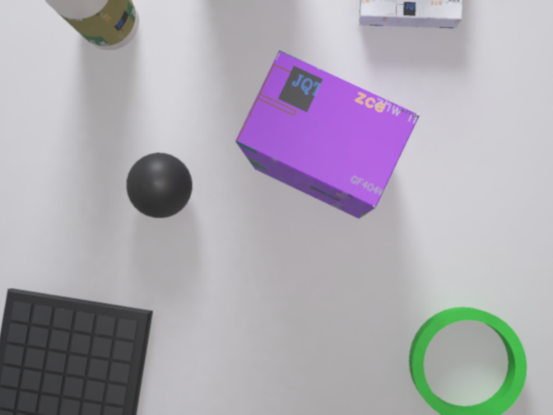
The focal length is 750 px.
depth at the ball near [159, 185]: 61.9 cm
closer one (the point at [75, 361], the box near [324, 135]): the box near [324, 135]
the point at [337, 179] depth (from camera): 49.3 cm
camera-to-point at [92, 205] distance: 67.8 cm
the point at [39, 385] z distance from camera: 65.4 cm
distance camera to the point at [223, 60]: 68.0 cm
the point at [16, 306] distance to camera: 65.9 cm
